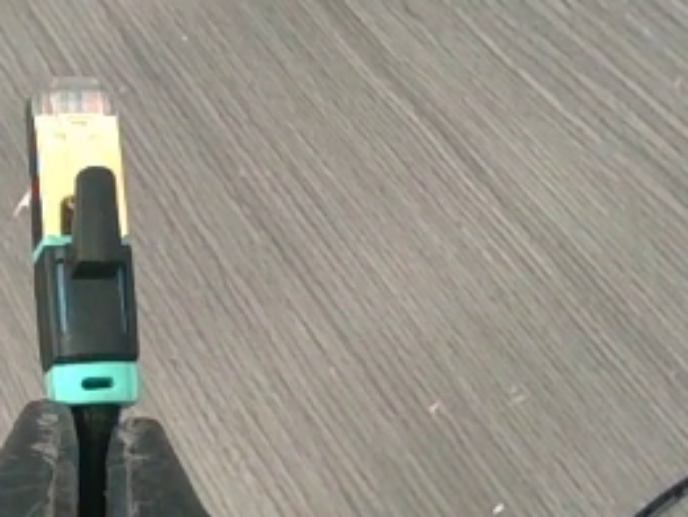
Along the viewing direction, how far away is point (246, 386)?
The depth is 0.354 m.

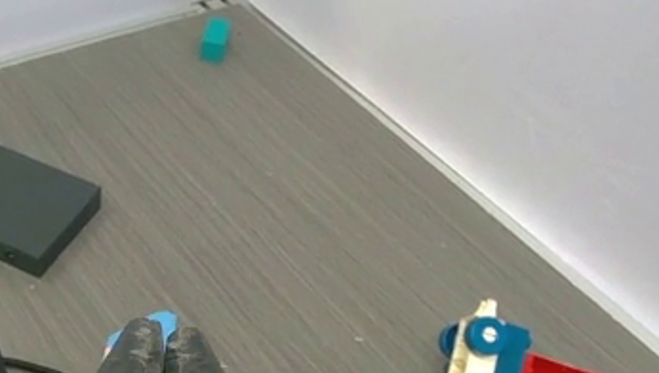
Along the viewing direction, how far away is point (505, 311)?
The depth is 0.727 m.

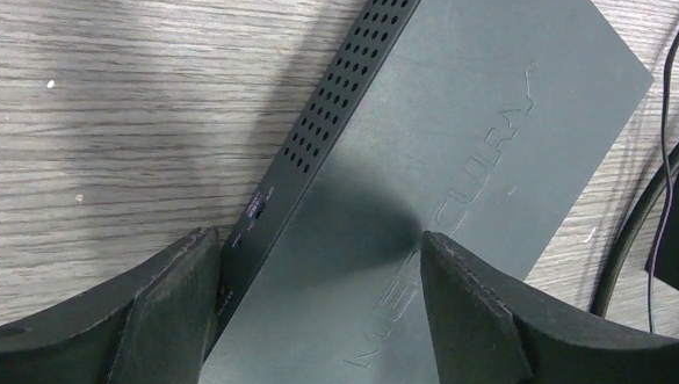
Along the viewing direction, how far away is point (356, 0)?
The depth is 0.143 m.

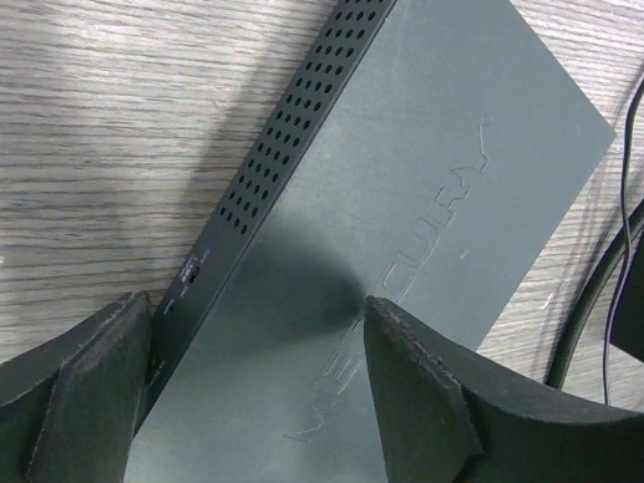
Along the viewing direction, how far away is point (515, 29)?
The depth is 0.146 m.

